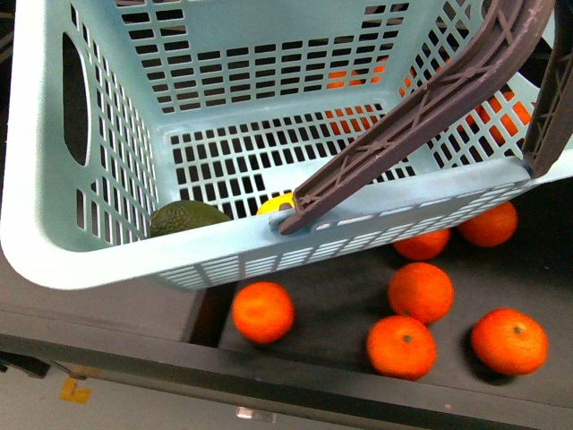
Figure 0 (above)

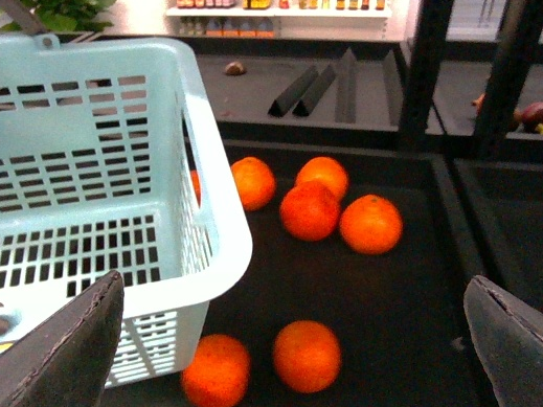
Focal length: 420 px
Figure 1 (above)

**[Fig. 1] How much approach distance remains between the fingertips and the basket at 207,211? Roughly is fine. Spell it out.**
Fourteen centimetres.

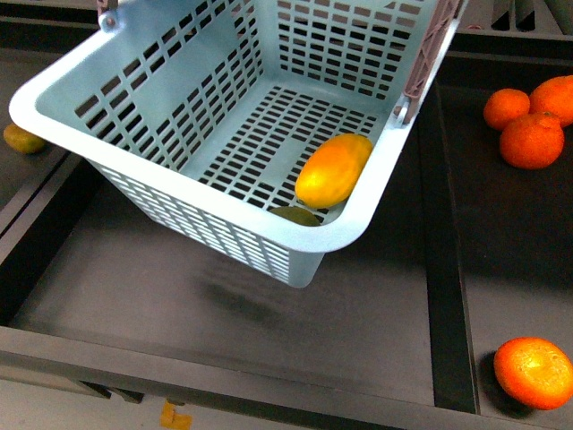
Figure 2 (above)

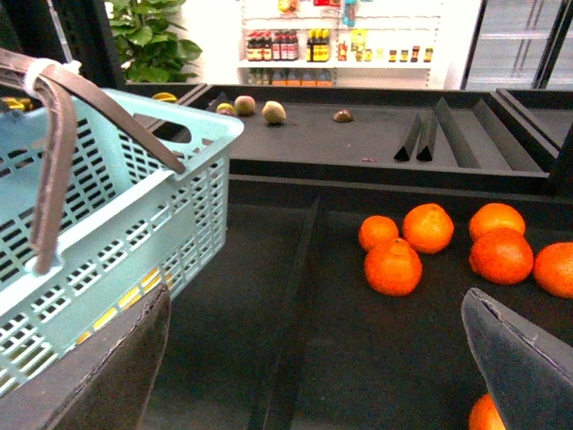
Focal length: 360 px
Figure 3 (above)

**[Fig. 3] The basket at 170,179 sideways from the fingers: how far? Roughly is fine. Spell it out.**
Left: eleven centimetres.

